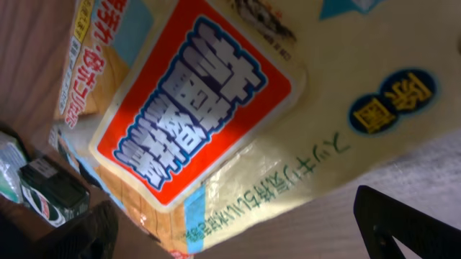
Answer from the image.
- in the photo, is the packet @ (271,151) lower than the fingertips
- No.
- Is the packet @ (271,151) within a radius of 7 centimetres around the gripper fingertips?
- Yes.
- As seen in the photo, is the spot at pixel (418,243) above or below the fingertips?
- Below.
